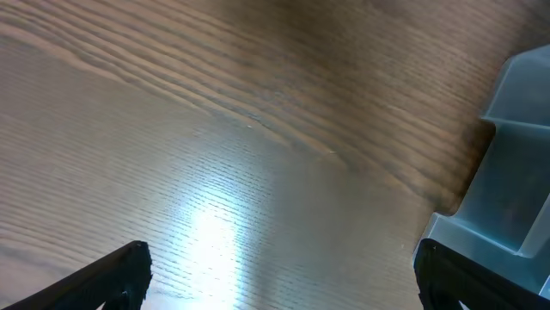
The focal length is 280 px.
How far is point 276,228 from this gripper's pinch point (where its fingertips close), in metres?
0.187

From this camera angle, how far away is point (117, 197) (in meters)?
0.262

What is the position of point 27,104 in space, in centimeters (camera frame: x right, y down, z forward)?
(-21.8, -4.5, 24.1)

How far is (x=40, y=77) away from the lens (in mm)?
238

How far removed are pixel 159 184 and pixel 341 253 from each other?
0.194m

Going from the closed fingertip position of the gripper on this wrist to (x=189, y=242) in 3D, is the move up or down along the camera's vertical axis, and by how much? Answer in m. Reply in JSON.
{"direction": "down", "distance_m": 0.052}

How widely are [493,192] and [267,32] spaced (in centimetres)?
25.1

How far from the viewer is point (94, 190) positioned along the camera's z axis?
25.9 cm

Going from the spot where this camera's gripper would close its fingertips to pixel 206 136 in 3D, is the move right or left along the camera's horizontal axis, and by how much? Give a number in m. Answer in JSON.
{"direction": "left", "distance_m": 0.063}

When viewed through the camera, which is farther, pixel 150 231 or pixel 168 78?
pixel 150 231

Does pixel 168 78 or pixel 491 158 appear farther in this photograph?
pixel 491 158

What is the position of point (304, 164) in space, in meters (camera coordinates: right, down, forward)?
(0.027, 0.008, 0.268)

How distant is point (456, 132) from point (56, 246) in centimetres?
40.6

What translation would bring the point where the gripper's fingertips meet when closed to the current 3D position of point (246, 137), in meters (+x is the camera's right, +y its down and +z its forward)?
(-0.027, -0.051, 0.164)

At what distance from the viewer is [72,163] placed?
253 millimetres

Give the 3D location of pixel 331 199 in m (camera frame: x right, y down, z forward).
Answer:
(0.054, 0.043, 0.276)

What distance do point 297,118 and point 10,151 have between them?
10.24 inches

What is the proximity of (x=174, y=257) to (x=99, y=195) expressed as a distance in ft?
0.301

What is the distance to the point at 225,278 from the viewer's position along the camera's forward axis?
285 millimetres

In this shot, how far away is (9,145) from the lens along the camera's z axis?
24.7 cm

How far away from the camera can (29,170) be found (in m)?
0.252

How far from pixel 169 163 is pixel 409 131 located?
0.230m

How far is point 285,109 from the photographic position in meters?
0.257

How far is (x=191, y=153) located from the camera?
0.848 feet
